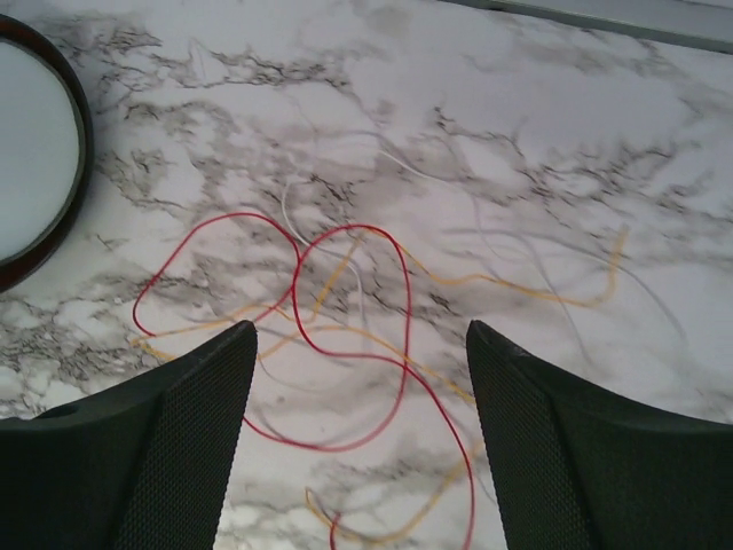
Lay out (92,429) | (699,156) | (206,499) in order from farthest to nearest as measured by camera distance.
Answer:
1. (699,156)
2. (206,499)
3. (92,429)

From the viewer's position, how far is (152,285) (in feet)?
1.024

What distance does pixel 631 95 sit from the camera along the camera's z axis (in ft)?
0.908

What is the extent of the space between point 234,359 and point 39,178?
0.272 meters

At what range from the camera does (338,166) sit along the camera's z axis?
299 mm

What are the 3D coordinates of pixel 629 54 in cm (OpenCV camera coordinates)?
(16.3, -13.9, 27.8)

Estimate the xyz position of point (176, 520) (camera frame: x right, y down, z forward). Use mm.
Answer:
(-38, 48, 89)

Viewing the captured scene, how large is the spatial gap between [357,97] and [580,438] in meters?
0.274

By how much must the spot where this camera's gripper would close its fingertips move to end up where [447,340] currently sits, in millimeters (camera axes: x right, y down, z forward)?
(55, 22, 136)

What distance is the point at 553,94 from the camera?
0.283 m

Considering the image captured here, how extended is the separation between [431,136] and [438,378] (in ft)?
0.510

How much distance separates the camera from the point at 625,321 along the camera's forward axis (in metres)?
0.271

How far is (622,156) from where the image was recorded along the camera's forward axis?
0.276m

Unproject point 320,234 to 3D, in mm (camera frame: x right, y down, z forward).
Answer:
(-32, -29, 298)

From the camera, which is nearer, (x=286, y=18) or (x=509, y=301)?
(x=509, y=301)

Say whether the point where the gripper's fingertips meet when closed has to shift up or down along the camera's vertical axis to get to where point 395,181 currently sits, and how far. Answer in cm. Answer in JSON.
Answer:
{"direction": "up", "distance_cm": 8.0}

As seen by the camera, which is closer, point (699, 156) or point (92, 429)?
point (92, 429)

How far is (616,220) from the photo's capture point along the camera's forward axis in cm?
27.4

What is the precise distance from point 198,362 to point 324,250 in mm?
198

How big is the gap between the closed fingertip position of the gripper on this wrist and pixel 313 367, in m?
0.154

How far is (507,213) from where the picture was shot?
28.3cm

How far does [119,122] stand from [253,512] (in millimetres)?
288

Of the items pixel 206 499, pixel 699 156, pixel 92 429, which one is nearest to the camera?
pixel 92 429

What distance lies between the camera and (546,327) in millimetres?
277

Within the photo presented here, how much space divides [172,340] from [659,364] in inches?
12.30

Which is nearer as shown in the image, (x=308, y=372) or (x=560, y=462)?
(x=560, y=462)

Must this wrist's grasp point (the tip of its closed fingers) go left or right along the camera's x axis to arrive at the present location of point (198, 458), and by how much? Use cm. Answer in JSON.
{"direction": "left", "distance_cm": 3.2}
